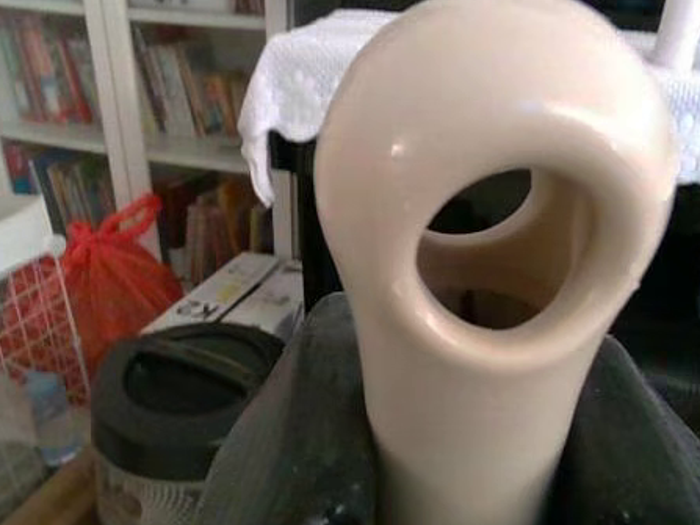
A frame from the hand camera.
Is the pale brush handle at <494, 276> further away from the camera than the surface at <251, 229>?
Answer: no
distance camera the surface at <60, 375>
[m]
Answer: 1.022
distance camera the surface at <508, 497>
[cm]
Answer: 6.1
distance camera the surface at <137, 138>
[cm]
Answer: 121.8
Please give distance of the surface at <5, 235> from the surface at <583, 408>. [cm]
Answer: 91.2
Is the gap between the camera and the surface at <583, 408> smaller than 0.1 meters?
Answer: yes
